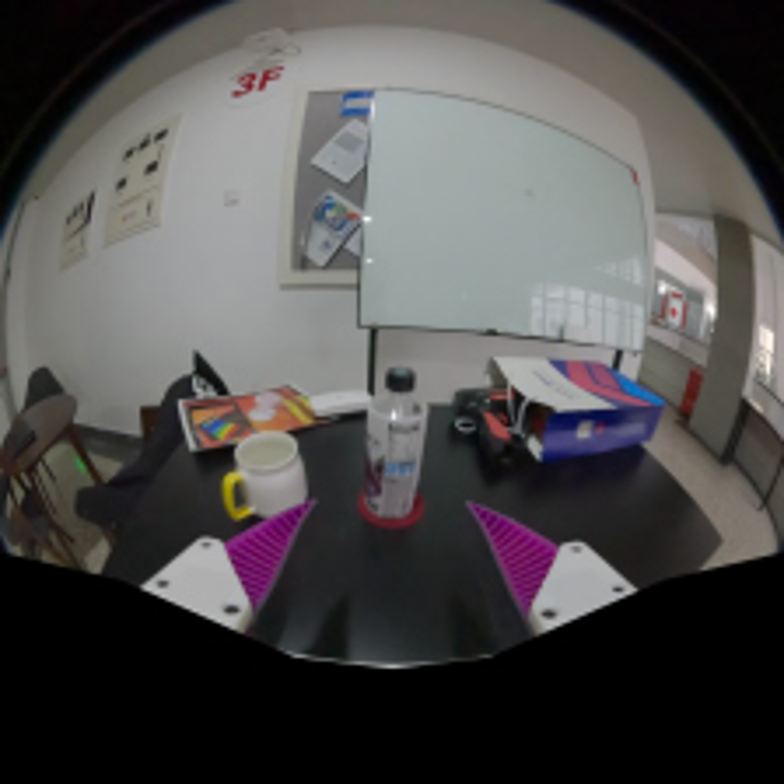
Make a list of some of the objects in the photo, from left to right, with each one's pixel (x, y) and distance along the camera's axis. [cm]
1. colorful magazine: [218, 421]; 53.8 cm
2. white mug: [271, 467]; 31.6 cm
3. gray bulletin board: [295, 201]; 106.6 cm
4. framed wall poster: [327, 159]; 99.4 cm
5. clear plastic bottle: [397, 421]; 30.4 cm
6. red round coaster: [414, 516]; 37.1 cm
7. whiteboard: [477, 218]; 81.0 cm
8. blue cardboard box: [572, 407]; 46.8 cm

